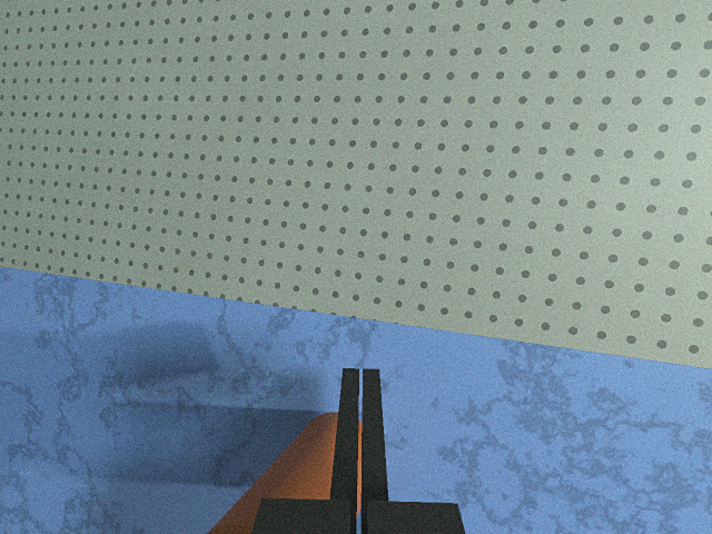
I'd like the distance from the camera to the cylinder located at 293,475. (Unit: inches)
About 4.8 in.
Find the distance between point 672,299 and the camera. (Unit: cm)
Close to 13.7 cm.
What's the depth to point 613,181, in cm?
14.1 cm or so.
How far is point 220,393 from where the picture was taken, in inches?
Somewhere near 7.4 in.
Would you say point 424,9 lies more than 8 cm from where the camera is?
yep
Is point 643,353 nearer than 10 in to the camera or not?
yep
